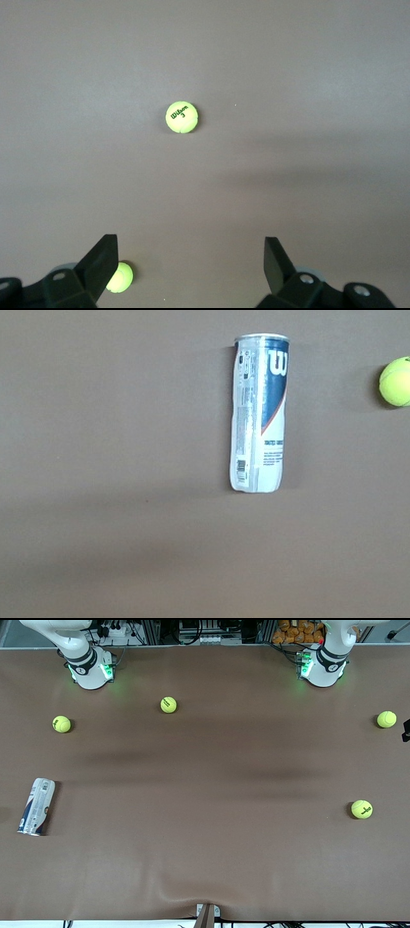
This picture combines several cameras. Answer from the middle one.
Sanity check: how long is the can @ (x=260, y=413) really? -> about 20.8 cm
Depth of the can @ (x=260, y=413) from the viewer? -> about 52.3 cm
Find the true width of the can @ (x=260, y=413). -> about 6.9 cm
